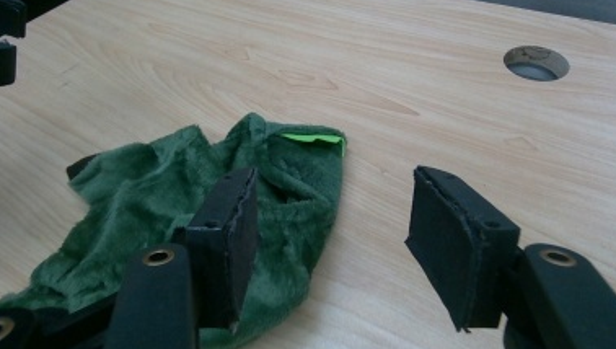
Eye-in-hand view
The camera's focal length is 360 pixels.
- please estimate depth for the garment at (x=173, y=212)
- 220 millimetres.
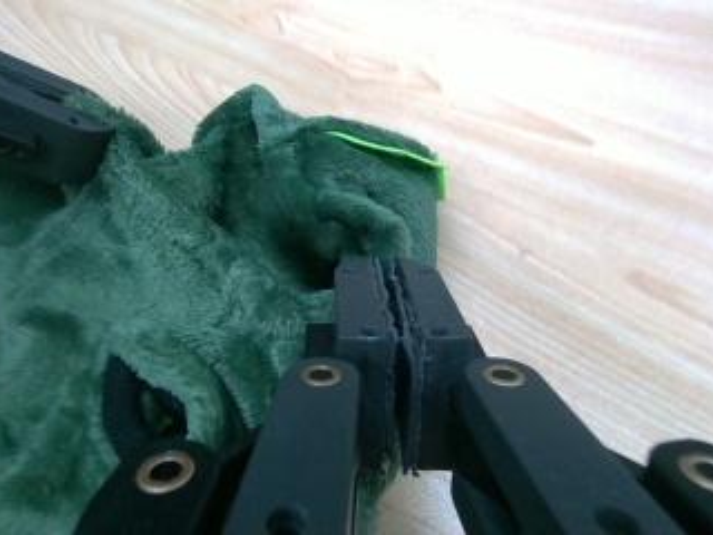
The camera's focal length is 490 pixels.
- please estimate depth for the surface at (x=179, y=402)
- 116 millimetres.
